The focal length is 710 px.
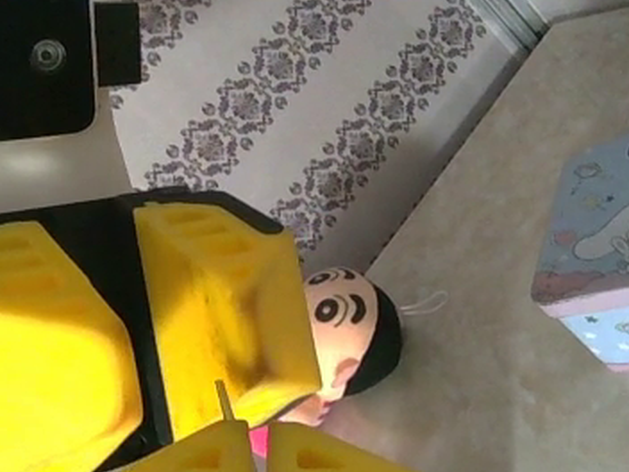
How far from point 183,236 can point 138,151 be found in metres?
0.599

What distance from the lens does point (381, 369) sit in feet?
1.924

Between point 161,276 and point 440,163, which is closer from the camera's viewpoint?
point 161,276

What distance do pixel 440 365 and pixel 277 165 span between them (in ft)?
1.015

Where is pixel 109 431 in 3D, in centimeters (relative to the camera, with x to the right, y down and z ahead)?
(-3.2, 3.0, 10.8)

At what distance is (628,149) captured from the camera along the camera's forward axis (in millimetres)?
453

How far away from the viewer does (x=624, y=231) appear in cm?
41.2

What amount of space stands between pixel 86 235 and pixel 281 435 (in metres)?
0.105

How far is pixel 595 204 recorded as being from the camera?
0.444 metres

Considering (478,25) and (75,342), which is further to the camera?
(478,25)

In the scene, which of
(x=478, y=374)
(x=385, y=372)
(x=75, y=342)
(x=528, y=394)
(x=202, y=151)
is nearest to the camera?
(x=75, y=342)

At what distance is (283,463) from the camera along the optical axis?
0.080 m

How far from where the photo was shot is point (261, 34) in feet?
2.480

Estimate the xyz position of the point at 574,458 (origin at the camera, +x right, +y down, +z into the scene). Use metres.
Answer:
(0.151, 0.130, 0.432)

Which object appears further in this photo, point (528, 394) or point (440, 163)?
point (440, 163)

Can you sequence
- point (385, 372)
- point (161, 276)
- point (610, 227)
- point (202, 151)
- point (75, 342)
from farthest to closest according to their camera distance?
1. point (202, 151)
2. point (385, 372)
3. point (610, 227)
4. point (161, 276)
5. point (75, 342)

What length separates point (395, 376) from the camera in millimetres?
607

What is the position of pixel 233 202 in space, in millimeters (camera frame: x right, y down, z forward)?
(-20, -8, 173)

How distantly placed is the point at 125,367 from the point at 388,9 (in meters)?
0.765

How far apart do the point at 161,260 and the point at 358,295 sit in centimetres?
44.7

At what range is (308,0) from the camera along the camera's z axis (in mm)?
771

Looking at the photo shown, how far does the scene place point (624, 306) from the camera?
1.305 feet

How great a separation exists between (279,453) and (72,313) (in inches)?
1.82
